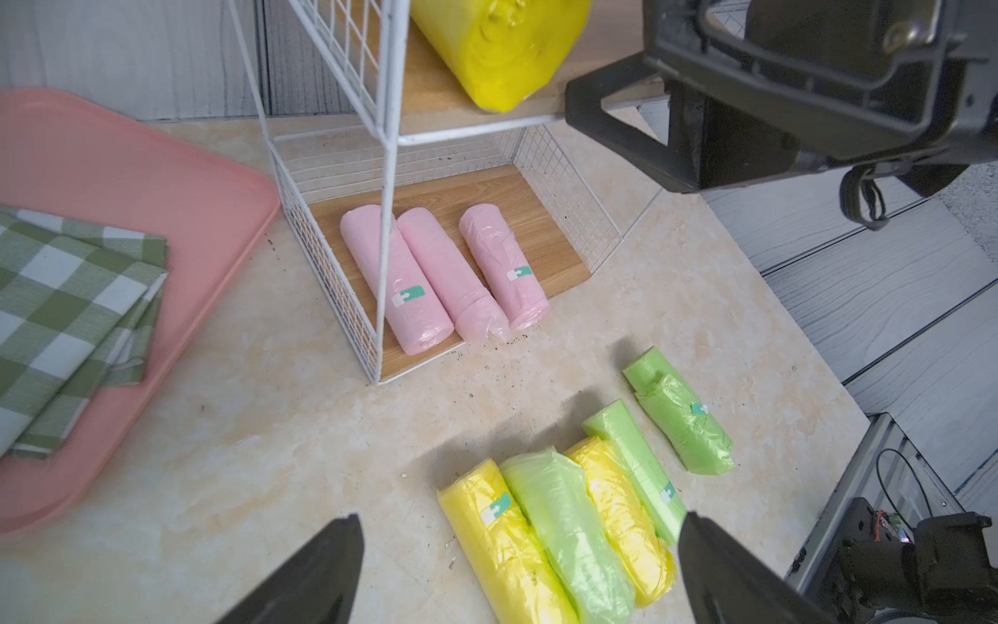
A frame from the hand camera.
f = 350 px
(1) In an unaltered print of this photo, which half, right or left, should you tell a friend to check for the green roll seen at <667, 397>?
[A] right [B] left
Solution: [A] right
(2) If the gripper pushed the pink roll seen at <417, 317> sideways away from itself, which way would the pink roll seen at <417, 317> slide, left or right, from the camera's view?
[A] right [B] left
Solution: [B] left
(3) If a spotlight sweeping sideways lit the green roll seen at <667, 397> first and then the pink roll seen at <417, 317>, which way was it moving, left or right?
[A] left [B] right
Solution: [A] left
(4) If the arm drove the camera straight at either of the green roll seen at <667, 397> or the yellow roll seen at <494, 531> at the same speed, which would leave more time to stop before impact?
[A] the yellow roll [B] the green roll
Solution: [B] the green roll
